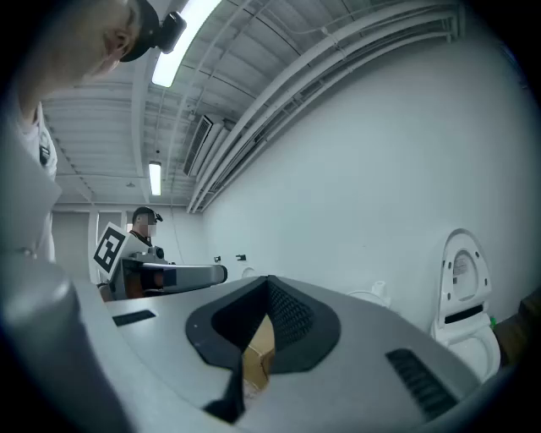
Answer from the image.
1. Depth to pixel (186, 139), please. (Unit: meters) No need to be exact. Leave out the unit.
1.6
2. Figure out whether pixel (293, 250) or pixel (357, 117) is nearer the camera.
pixel (357, 117)
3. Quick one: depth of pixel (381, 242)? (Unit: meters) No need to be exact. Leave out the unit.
0.8
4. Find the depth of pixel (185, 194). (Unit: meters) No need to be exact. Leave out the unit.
3.1
